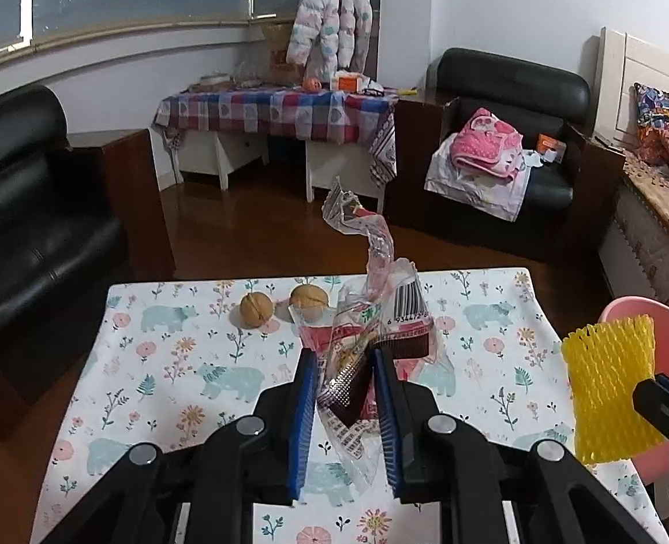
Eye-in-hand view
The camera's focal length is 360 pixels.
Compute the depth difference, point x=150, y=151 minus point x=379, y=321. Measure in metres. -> ~0.796 m
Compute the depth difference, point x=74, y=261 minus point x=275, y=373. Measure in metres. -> ~0.450 m
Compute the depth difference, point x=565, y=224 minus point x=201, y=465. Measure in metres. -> ~1.090 m
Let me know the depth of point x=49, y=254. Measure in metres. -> ~0.744 m
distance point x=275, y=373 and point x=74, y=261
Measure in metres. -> ~0.788 m
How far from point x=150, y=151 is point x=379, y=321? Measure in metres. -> ~1.047 m
